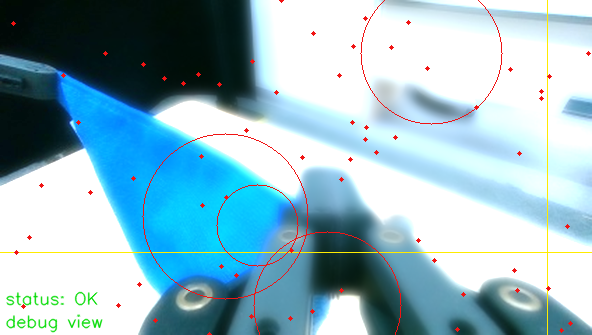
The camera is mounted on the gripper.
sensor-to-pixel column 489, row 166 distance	4.6 feet
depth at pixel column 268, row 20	5.5 feet
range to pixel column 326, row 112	5.8 feet
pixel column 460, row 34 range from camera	3.9 feet
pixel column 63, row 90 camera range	0.8 feet
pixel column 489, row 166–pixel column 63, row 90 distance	5.2 feet
